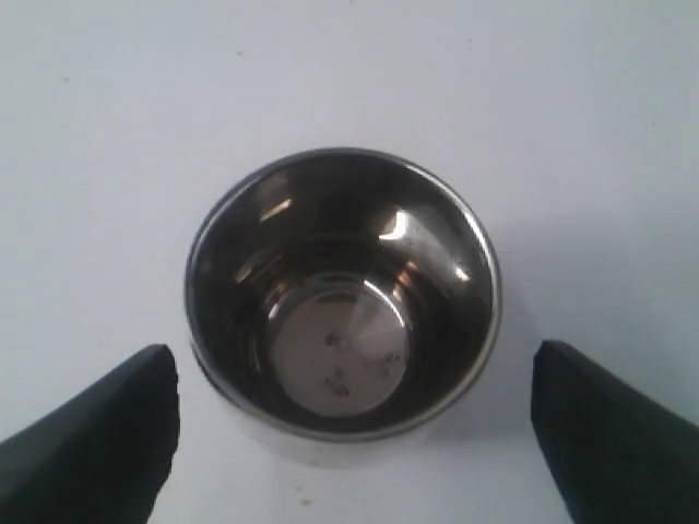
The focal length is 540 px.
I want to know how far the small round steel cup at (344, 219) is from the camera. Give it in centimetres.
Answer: 15.5 centimetres.
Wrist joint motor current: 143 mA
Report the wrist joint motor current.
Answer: 143 mA
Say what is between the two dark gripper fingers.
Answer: a shiny metal cup
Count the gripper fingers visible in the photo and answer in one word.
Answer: Two
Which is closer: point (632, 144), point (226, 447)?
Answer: Point (226, 447).
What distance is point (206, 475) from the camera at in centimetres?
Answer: 16.8 centimetres.
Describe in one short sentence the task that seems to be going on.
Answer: The gripper seems to be lining up to grasp a metal cup.
